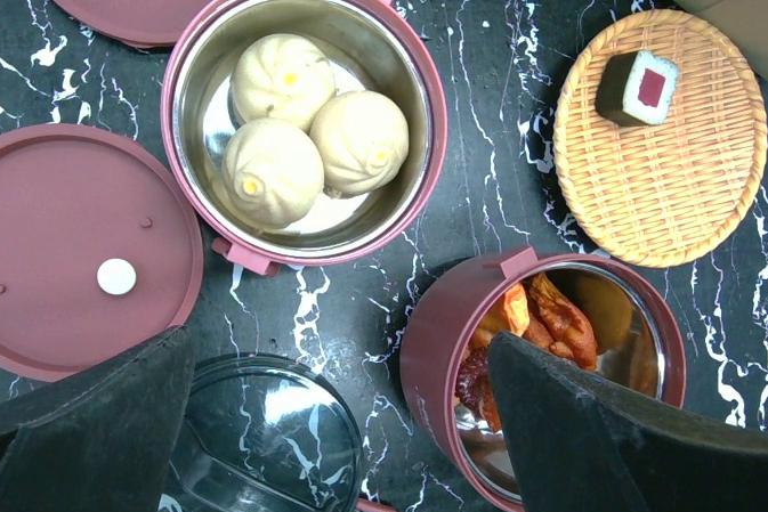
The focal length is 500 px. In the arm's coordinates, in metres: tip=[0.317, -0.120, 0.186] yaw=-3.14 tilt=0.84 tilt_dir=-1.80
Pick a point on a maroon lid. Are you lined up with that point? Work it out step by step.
Maroon lid: at (143, 23)
Where the gripper would land if it went straight down: (277, 289)
Gap right in the image ≈ -0.077 m
Gap up in the image ≈ 0.154 m
Image right, in the arm's axes = (cos(yaw), sin(yaw)) = (cos(-3.14), sin(-3.14)) = (-1.000, -0.002)
Image up, in the arm's axes = (-sin(yaw), cos(yaw)) = (0.002, -1.000)
Move = gap right × image right + gap up × image up = -0.077 × (-1.000, -0.002) + 0.154 × (0.002, -1.000) = (0.077, -0.154) m
Target = tip + move = (0.317, -0.120) + (0.077, -0.154) = (0.394, -0.274) m
Length of the move = √(0.077² + (-0.154)²) = 0.172 m
Lined up (within 0.02 m)? 0.172 ≥ 0.02, so no
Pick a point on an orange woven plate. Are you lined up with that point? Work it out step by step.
Orange woven plate: at (660, 181)
Where the gripper would land if it went straight down: (277, 289)
Gap right in the image ≈ 0.280 m
Gap up in the image ≈ 0.076 m
Image right, in the arm's axes = (cos(yaw), sin(yaw)) = (cos(-3.14), sin(-3.14)) = (-1.000, -0.002)
Image up, in the arm's axes = (-sin(yaw), cos(yaw)) = (0.002, -1.000)
Move = gap right × image right + gap up × image up = 0.280 × (-1.000, -0.002) + 0.076 × (0.002, -1.000) = (-0.280, -0.077) m
Target = tip + move = (0.317, -0.120) + (-0.280, -0.077) = (0.037, -0.197) m
Length of the move = √((-0.280)² + (-0.077)²) = 0.290 m
Lined up (within 0.02 m)? 0.290 ≥ 0.02, so no
